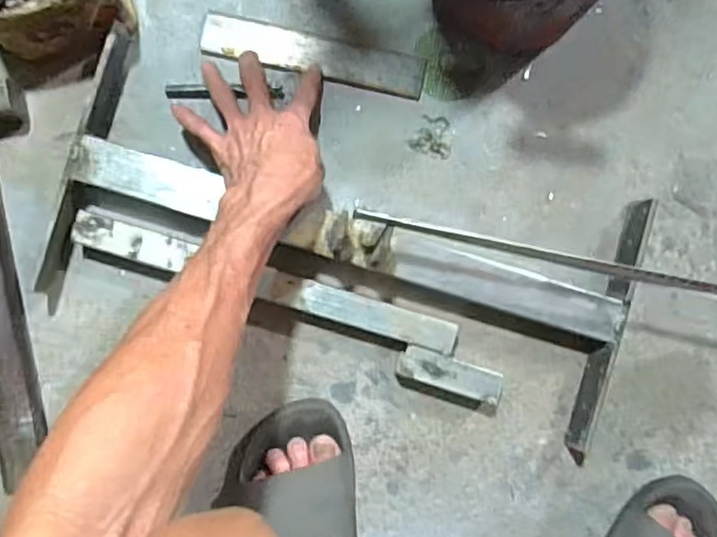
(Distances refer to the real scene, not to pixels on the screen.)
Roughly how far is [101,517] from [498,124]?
18.75 inches

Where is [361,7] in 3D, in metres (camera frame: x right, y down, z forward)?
(0.003, -0.250, 0.599)

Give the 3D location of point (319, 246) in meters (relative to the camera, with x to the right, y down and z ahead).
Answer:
(-0.034, -0.019, 0.544)

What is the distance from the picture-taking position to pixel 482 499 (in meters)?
0.596

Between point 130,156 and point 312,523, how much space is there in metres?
0.352

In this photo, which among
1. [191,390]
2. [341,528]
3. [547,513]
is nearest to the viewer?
[191,390]

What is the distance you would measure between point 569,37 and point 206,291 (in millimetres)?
444

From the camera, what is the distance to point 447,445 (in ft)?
1.955

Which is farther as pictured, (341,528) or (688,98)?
(688,98)

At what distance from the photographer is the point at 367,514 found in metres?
0.587

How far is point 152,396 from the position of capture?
337mm

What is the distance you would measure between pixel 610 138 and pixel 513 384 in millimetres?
262

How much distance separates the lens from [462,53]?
1.983 ft

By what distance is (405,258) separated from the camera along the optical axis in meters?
0.554

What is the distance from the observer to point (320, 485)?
1.785 feet

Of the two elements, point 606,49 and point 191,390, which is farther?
point 606,49

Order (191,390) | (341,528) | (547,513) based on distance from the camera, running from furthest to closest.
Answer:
(547,513), (341,528), (191,390)

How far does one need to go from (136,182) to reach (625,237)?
1.486ft

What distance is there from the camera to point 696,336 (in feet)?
2.049

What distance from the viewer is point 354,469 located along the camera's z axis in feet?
1.923

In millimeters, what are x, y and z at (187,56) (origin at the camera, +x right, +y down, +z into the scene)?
(-160, -198, 584)

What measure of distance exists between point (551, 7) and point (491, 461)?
409mm
